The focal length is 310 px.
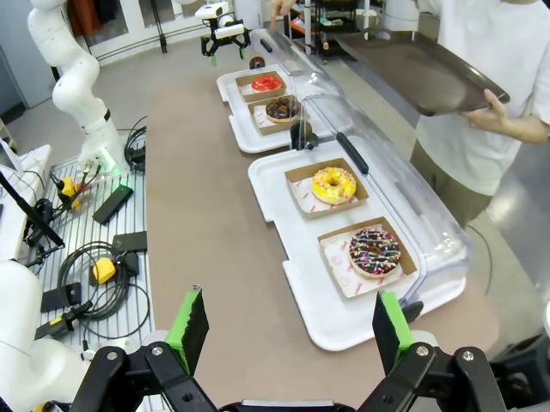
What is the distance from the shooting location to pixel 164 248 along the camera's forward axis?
2.018ft

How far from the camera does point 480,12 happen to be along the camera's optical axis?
460 millimetres

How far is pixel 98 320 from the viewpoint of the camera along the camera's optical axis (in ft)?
2.166

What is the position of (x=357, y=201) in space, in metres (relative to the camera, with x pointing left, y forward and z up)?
(-0.165, 0.611, 0.024)

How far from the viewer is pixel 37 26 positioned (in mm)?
535

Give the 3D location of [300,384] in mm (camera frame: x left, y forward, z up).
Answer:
(-38, 434, -267)

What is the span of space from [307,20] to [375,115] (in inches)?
54.55

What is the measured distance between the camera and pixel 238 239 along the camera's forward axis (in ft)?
2.021

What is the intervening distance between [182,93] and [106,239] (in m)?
0.559

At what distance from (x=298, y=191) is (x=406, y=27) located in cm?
305.8

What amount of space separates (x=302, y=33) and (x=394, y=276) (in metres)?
3.463

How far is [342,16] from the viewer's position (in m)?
2.890

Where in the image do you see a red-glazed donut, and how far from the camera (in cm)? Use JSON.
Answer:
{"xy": [265, 83], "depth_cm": 93.2}

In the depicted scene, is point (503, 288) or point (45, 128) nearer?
point (503, 288)

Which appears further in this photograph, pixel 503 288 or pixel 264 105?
pixel 503 288

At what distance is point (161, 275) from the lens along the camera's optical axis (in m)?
0.576

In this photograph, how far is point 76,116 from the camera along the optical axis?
81.5 centimetres
